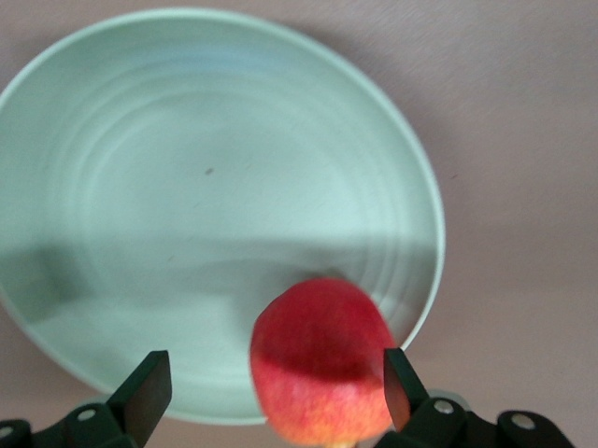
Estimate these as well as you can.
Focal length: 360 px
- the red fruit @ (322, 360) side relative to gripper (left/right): right
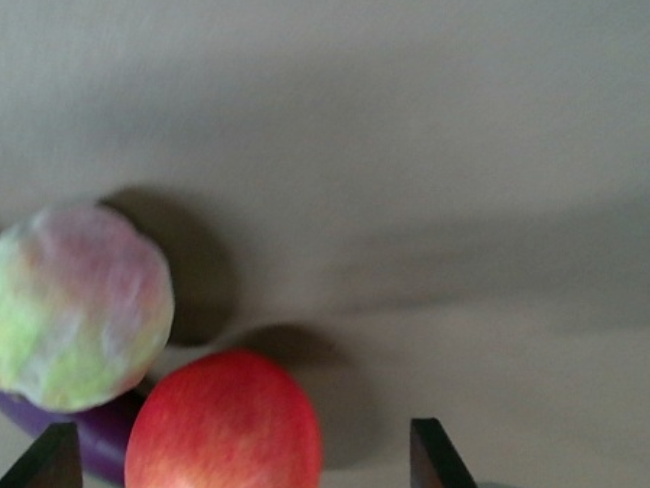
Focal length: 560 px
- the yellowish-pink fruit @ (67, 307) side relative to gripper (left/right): left
